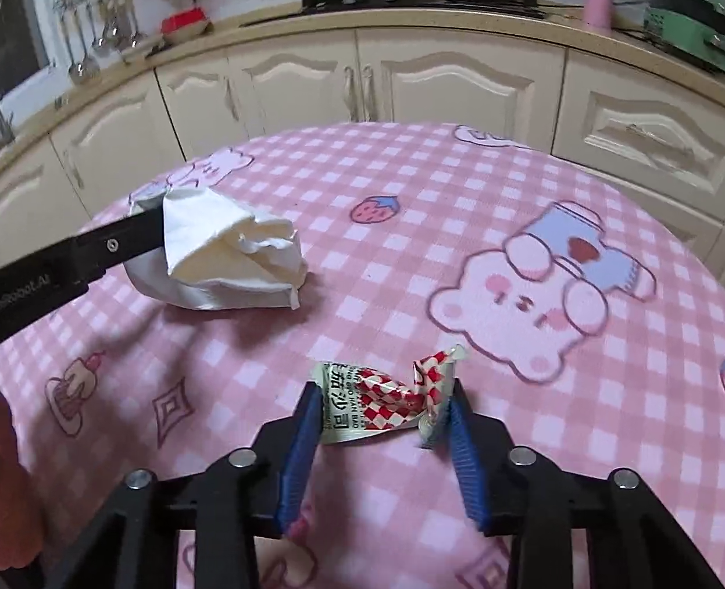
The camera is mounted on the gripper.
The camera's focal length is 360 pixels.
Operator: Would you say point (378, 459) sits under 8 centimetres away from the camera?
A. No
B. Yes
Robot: A. No
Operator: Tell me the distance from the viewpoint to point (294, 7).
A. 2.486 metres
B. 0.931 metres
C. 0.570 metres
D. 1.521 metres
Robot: B. 0.931 metres
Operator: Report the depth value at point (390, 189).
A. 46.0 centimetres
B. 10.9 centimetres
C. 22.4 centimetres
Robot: C. 22.4 centimetres
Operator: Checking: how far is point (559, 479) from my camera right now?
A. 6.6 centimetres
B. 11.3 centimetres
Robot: A. 6.6 centimetres
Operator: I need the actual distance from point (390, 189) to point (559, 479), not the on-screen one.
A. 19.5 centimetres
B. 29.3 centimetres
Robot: A. 19.5 centimetres
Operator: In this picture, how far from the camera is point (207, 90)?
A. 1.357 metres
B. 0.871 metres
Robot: B. 0.871 metres
